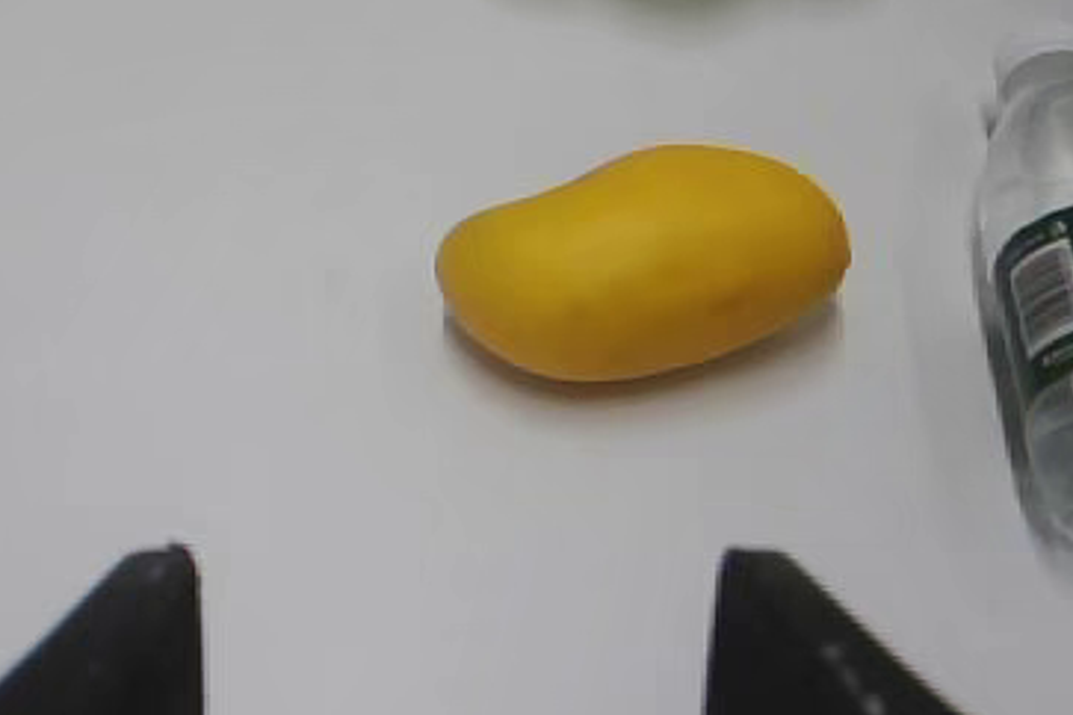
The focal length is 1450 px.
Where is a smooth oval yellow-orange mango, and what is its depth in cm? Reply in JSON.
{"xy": [678, 255], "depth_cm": 39.8}
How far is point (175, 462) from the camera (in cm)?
41.0
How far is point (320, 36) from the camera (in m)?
0.532
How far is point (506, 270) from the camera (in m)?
0.404
